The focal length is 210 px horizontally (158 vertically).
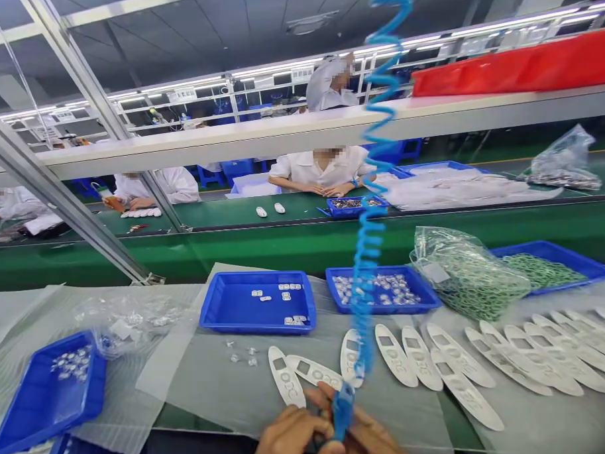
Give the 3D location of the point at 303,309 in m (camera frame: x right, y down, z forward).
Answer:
(0.000, 0.270, 0.524)

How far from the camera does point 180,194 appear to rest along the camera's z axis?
1.108 metres

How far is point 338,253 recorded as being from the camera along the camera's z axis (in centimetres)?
131.8

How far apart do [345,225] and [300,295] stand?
1.086m

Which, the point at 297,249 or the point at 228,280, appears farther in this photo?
the point at 297,249

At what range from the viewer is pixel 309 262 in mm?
1188

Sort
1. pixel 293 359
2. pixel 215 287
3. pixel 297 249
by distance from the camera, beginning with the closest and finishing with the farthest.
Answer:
pixel 293 359, pixel 215 287, pixel 297 249

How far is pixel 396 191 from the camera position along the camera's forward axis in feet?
3.614

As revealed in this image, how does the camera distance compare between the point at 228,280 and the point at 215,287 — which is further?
the point at 228,280

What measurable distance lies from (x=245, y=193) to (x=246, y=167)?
5.512 feet

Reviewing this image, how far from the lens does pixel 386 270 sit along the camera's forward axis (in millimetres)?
641

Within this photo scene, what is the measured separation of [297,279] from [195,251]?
0.615 metres

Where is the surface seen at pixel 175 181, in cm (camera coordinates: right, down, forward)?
(-73.9, -36.4, 108.8)

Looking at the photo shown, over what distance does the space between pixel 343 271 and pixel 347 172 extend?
80.6 centimetres

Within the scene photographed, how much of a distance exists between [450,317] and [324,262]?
0.704 metres

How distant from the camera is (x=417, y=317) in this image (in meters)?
0.536

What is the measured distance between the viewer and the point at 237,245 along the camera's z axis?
1.122 metres

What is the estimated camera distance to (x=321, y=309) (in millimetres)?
543

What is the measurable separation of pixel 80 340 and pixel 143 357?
179 mm

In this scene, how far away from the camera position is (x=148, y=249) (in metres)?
1.301

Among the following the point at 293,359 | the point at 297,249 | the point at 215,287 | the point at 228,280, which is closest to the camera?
the point at 293,359

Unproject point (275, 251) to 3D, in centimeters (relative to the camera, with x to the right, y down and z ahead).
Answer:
(-15.6, 18.7, 119.8)
